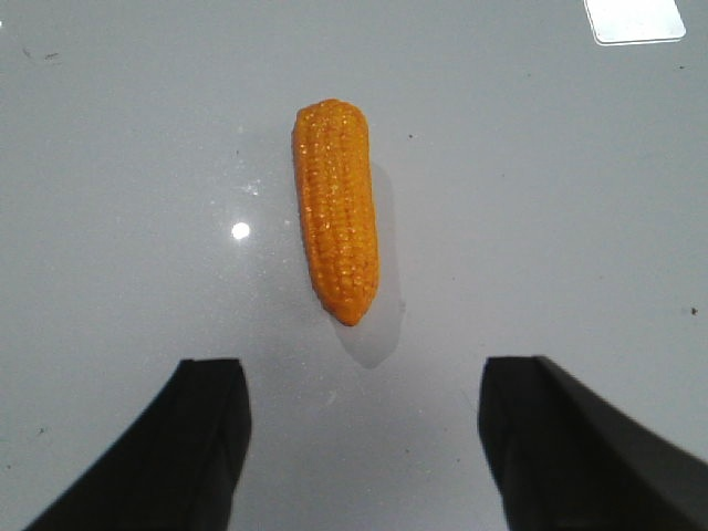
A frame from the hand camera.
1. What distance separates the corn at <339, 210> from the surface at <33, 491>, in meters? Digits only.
0.205
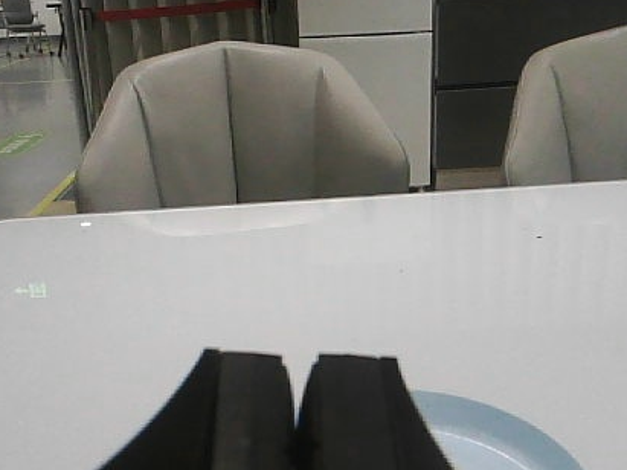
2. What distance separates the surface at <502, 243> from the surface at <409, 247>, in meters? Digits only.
0.092
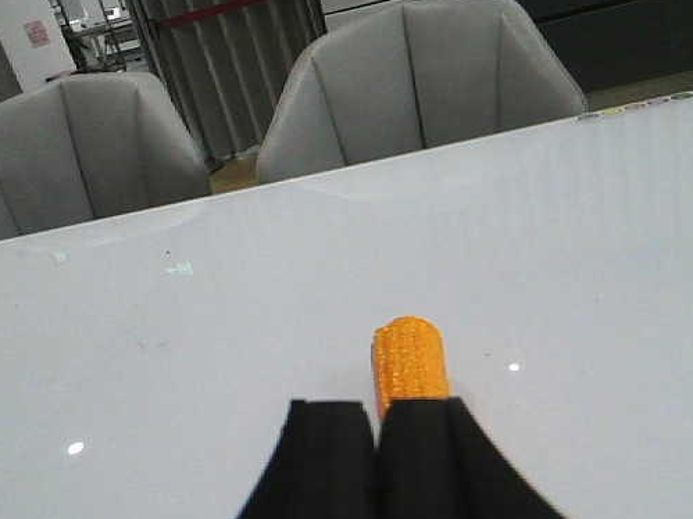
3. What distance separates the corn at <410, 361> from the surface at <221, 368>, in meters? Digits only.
0.186
